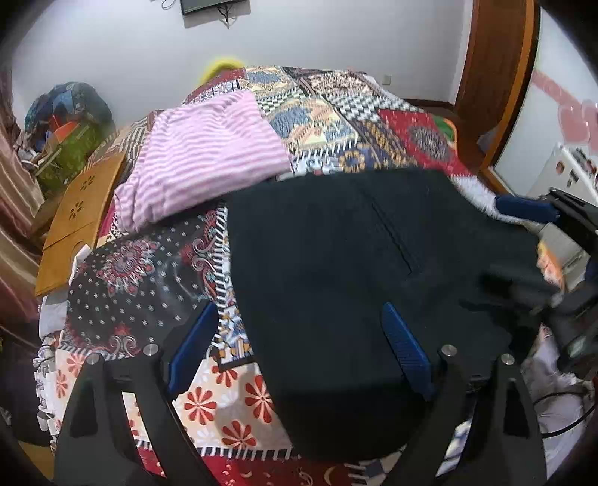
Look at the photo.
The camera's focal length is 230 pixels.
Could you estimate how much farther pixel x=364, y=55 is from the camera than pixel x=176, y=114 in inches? Pixel x=364, y=55 sits 35.9 inches further back.
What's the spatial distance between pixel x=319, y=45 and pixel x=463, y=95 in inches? I get 57.7 inches.
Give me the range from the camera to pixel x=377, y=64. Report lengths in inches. Somewhere near 52.7 inches.
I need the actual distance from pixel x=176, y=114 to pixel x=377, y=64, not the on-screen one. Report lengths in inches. About 68.7 inches, straight-line.
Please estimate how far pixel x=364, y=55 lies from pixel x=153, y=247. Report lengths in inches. Looks like 73.1 inches.
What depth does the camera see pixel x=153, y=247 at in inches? 10.3 inches, roughly.
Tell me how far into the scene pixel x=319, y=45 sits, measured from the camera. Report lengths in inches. The depth is 45.4 inches.
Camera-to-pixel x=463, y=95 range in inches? Its depth is about 56.8 inches.
